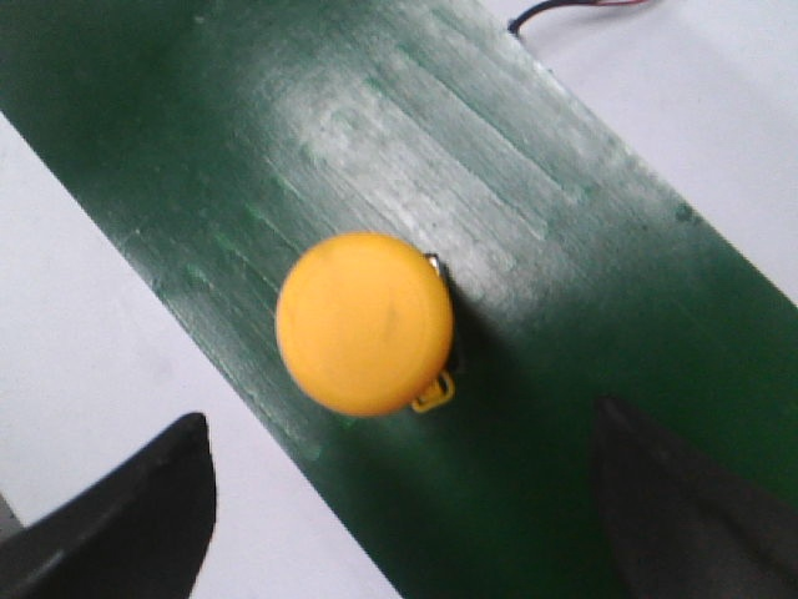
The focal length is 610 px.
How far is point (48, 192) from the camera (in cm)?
30.5
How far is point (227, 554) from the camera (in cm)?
27.9
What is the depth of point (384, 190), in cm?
20.5
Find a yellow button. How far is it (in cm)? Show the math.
Location: (364, 306)
Edge pixels: (364, 232), (364, 414)
Apparent size = 414 - 232 = 182 px
Actual size ≈ 3.9 cm
Depth = focal length * actual size / apparent size = 610 * 3.9 / 182 = 13.1 cm
